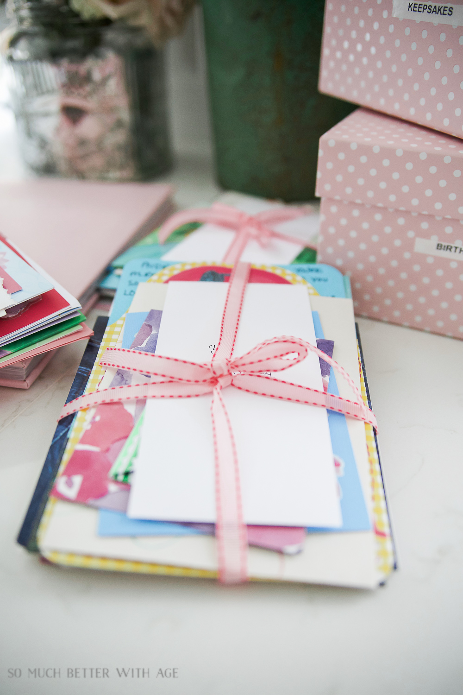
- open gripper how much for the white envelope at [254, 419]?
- 8.1 cm
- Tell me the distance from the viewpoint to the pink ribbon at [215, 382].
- 31.6 cm
